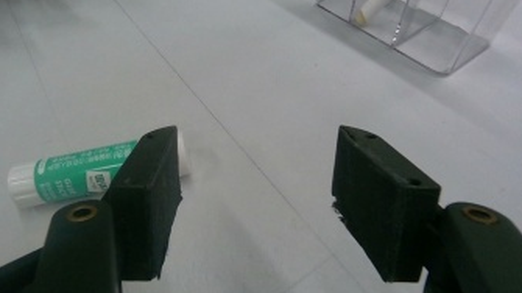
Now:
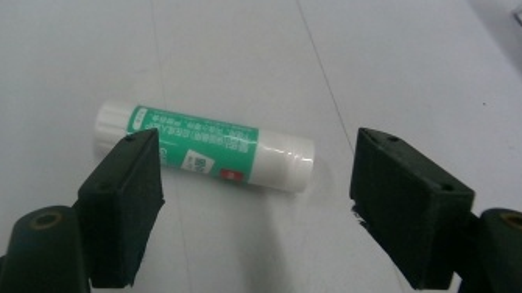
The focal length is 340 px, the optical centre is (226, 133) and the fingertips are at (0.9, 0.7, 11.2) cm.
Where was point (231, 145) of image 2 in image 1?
[118, 155]
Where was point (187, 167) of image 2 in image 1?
[92, 187]
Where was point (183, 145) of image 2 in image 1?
[81, 170]
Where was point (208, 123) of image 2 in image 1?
[97, 149]
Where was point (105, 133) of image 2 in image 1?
[18, 185]
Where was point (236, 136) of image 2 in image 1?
[120, 148]
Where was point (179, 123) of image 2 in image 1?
[75, 156]
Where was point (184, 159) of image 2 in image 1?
[87, 181]
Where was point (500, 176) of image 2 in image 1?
[344, 106]
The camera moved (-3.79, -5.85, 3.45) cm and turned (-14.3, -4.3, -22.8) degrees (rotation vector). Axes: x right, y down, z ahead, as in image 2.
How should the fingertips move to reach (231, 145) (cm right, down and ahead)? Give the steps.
Match in image 1: (118, 155)
Lens distortion: small
Corrected for the turn = (118, 155) rotated by (14.3, 4.3, 22.8) degrees = (159, 33)
Parallax in y = 33 - 145 = -112 px
Pixels from centre = 33 - 133 = -100 px
Depth = (focal length * move down - pixels from centre * move ahead) / parallax = (340 * (-5.85) - (-100) * 3.45) / (-112) = (-1989 - (-345)) / (-112) = -1644 / (-112) = 14.7 cm
Right of the camera = (x - centre x) * depth / focal length = (231 - 226) * 14.7 / 340 = 0.2 cm
Down from the camera = (y - centre y) * depth / focal length = (145 - 133) * 14.7 / 340 = 0.5 cm
Offset = (right, down, depth) - fingertips = (0.2, 0.5, 14.7) - (0.9, 0.7, 11.2) = (-0.7, -0.2, 3.5) cm
Is that point where the fingertips would close? no
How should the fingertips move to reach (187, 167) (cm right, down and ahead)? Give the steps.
Match in image 1: (92, 187)
Lens distortion: small
Corrected for the turn = (92, 187) rotated by (14.3, 4.3, 22.8) degrees = (125, 53)
Parallax in y = 53 - 167 = -114 px
Pixels from centre = 53 - 133 = -80 px
Depth = (focal length * move down - pixels from centre * move ahead) / parallax = (340 * (-5.85) - (-80) * 3.45) / (-114) = (-1989 - (-276)) / (-114) = -1713 / (-114) = 15.0 cm
Right of the camera = (x - centre x) * depth / focal length = (187 - 226) * 15.0 / 340 = -1.7 cm
Down from the camera = (y - centre y) * depth / focal length = (167 - 133) * 15.0 / 340 = 1.5 cm
Offset = (right, down, depth) - fingertips = (-1.7, 1.5, 15.0) - (0.9, 0.7, 11.2) = (-2.6, 0.8, 3.8) cm
Is that point where the fingertips would close? no
